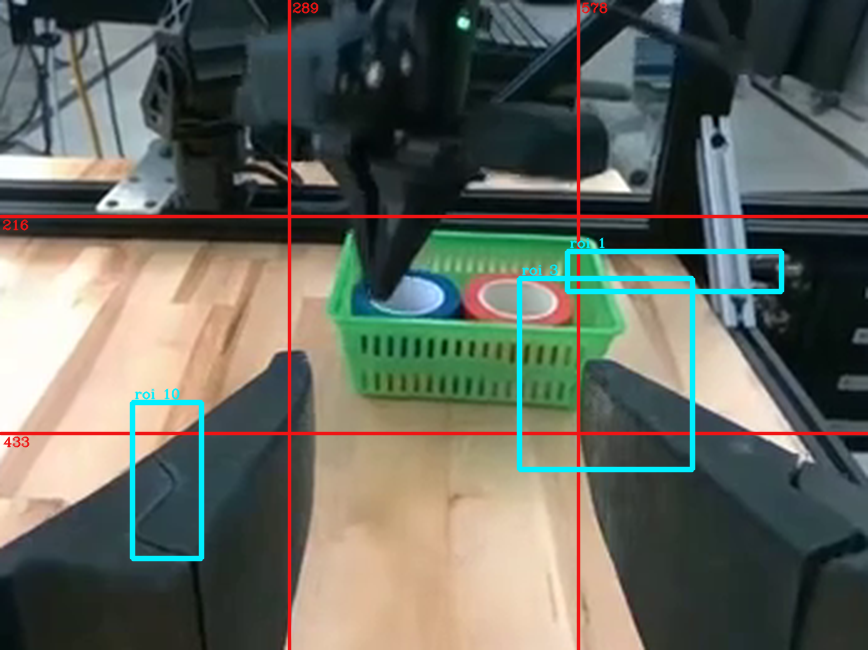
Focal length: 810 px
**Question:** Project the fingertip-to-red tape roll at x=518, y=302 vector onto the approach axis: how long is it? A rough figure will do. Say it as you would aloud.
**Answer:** Thirty-three centimetres.

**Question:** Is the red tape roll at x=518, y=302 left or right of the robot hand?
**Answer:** Right.

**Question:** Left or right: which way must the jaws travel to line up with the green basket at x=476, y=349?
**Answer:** Right.

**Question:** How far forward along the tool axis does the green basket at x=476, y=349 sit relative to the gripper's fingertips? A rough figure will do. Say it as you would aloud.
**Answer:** Twenty-nine centimetres.

